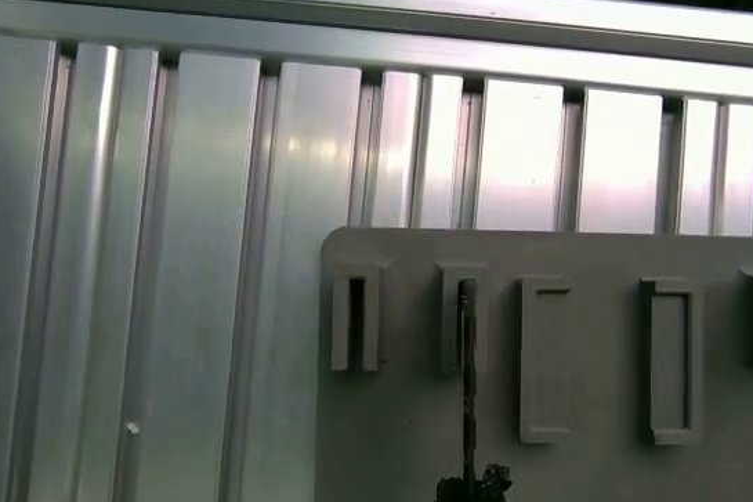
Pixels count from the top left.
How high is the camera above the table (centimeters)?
The lens's height over the table is 20.9cm.

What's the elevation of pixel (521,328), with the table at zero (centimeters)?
Measured up from the table, pixel (521,328) is at 1.6cm.

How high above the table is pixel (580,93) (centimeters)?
Relative to the table, the height of pixel (580,93) is 0.0cm.

